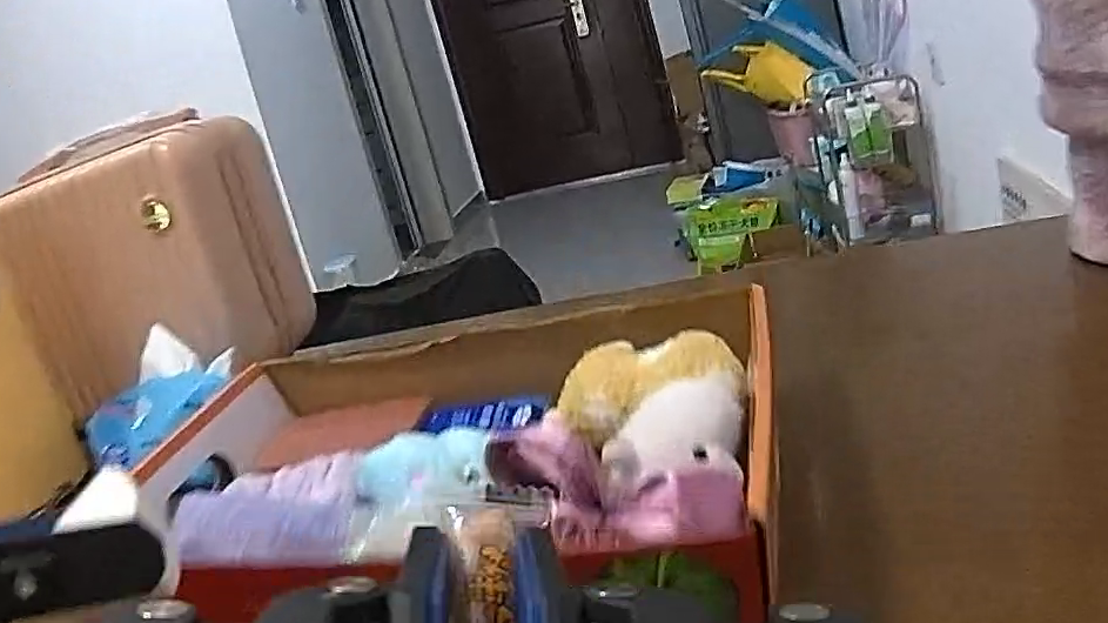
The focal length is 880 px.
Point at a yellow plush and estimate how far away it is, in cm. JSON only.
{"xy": [611, 377], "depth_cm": 44.9}
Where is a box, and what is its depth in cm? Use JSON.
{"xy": [521, 350], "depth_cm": 50.8}
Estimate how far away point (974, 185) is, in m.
1.550
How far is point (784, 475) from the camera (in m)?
0.407
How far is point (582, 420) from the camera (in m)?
0.456
